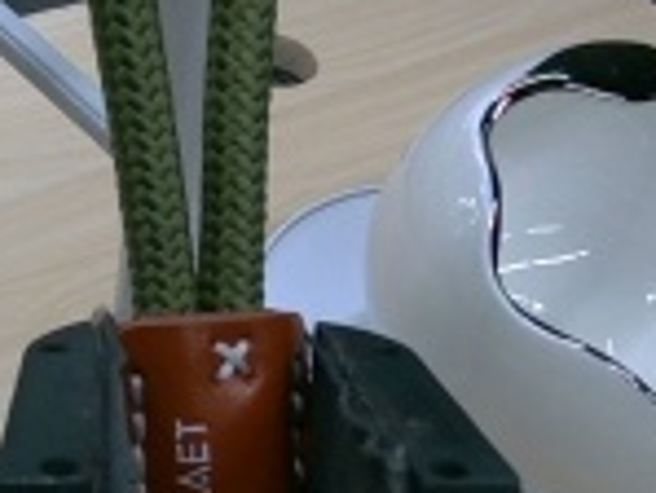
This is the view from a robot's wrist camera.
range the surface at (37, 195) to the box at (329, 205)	Not in this picture.
closer: the surface at (125, 68) or the bowl at (631, 301)	The surface at (125, 68).
